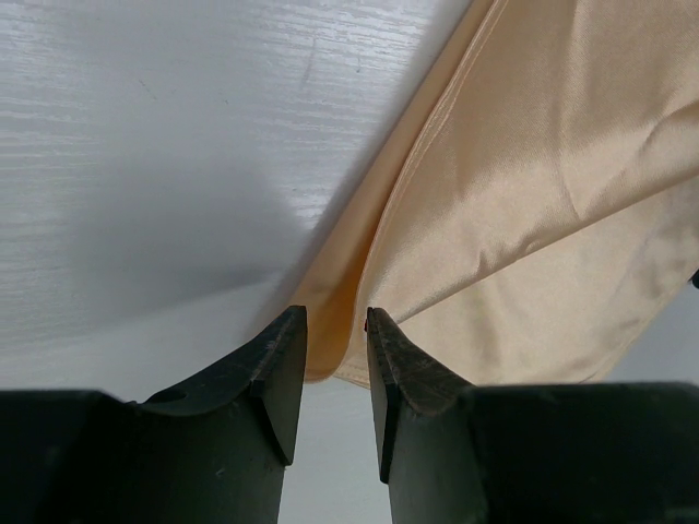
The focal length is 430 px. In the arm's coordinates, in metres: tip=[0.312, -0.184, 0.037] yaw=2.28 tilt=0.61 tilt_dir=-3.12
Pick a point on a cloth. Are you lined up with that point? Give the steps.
Cloth: at (520, 223)
Where the gripper would land if lowered straight down: (310, 282)
Gap right in the image ≈ 0.101 m
Gap up in the image ≈ 0.012 m
Image right, in the arm's axes = (cos(yaw), sin(yaw)) = (cos(2.28), sin(2.28)) = (-0.651, 0.759)
Image up, in the arm's axes = (-sin(yaw), cos(yaw)) = (-0.759, -0.651)
Move = gap right × image right + gap up × image up = 0.101 × (-0.651, 0.759) + 0.012 × (-0.759, -0.651) = (-0.075, 0.069) m
Goal = tip + move = (0.312, -0.184) + (-0.075, 0.069) = (0.237, -0.115) m
Length of the move = √((-0.075)² + 0.069²) = 0.102 m
Lined up (within 0.02 m)? 0.102 ≥ 0.02, so no
